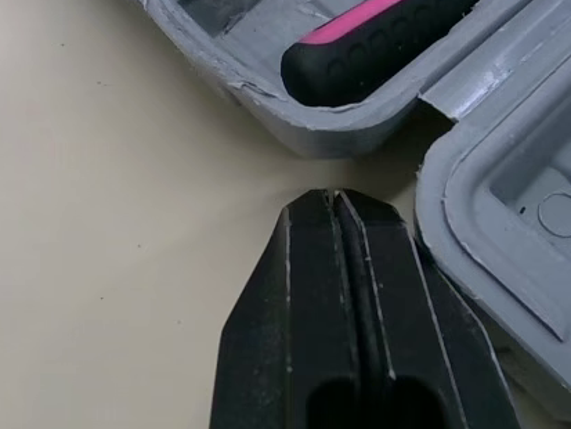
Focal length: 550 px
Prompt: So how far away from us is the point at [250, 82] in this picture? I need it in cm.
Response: 8 centimetres.

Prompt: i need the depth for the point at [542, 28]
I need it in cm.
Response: Maybe 9 centimetres.

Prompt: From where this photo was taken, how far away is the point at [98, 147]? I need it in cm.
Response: The point at [98, 147] sits about 11 centimetres away.

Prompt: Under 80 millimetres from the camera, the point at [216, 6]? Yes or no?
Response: no

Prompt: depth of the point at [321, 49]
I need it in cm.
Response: That's 9 centimetres.

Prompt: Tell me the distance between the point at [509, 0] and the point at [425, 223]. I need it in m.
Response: About 0.04 metres.

